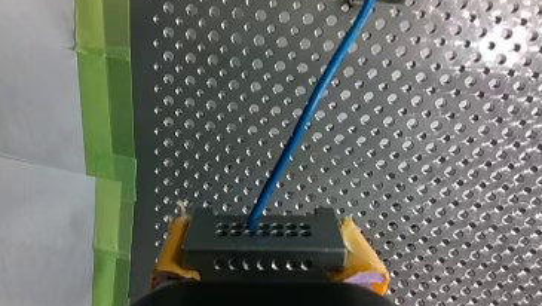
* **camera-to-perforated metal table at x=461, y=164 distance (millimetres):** 406
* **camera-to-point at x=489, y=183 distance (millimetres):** 409
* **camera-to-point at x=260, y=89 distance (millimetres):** 402
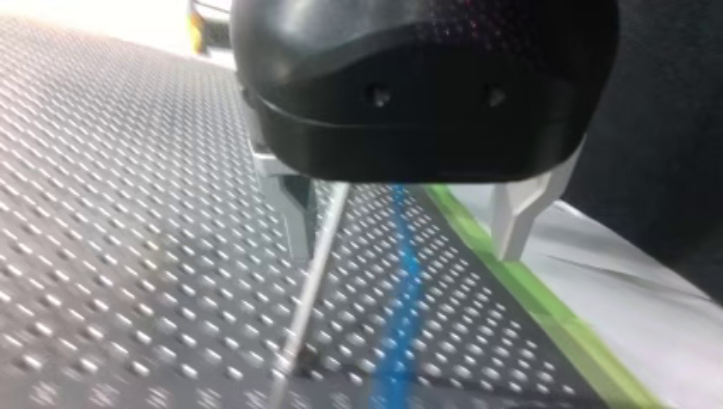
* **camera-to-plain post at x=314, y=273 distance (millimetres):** 234
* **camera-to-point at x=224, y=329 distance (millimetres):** 260
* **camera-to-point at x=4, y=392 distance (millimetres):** 191
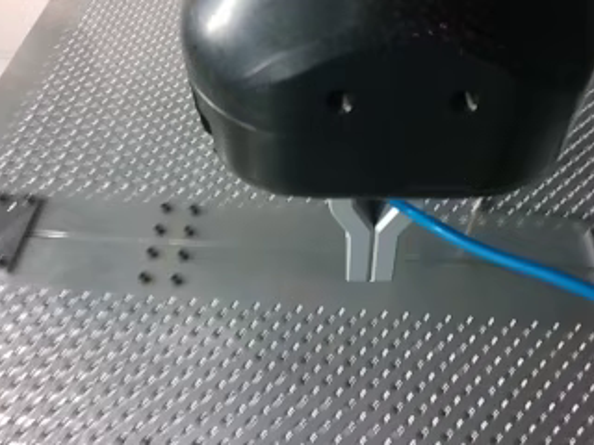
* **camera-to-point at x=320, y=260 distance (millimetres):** 561
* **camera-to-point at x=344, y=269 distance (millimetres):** 555
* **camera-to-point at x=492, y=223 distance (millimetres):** 590
